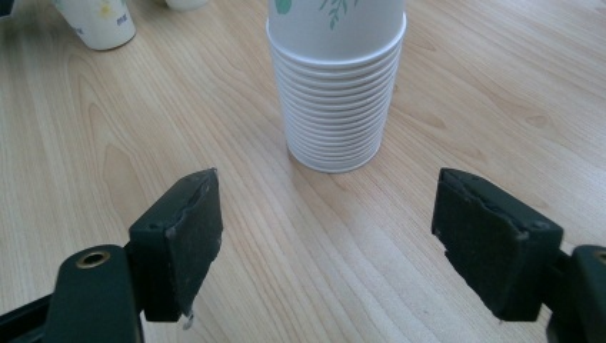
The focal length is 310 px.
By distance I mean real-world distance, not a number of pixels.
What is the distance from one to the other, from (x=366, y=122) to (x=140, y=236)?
14.5 cm

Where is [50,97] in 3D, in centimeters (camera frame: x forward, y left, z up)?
(28.9, 23.6, 6.9)

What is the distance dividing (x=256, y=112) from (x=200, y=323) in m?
0.16

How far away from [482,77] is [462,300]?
187 millimetres

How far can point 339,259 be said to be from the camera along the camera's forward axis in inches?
7.44

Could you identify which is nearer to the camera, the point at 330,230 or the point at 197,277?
the point at 197,277

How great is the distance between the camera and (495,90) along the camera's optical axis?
252mm

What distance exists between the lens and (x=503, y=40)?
0.934ft

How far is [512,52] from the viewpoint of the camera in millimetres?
275

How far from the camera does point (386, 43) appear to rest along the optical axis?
14.4 cm

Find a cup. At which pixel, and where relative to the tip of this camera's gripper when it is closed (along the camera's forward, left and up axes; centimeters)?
(96,22), offset (18.5, 20.7, 15.0)

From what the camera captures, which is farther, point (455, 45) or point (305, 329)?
point (455, 45)

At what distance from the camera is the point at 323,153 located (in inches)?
8.01

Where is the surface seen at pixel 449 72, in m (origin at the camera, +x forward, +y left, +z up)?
(0.268, -0.127, 0.086)

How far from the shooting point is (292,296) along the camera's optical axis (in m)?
0.18

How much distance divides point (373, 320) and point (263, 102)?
185 mm

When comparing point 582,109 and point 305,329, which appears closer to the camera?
point 305,329

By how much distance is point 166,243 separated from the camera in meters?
0.06
